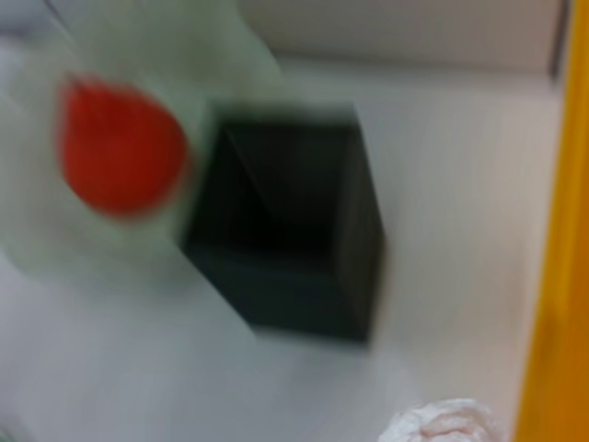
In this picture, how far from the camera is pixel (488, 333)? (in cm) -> 32 cm
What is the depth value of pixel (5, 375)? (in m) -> 0.38 m
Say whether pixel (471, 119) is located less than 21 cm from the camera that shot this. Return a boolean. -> false
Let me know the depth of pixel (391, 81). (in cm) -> 41 cm
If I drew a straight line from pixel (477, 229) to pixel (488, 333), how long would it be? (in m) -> 0.07 m
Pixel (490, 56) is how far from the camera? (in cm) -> 37 cm
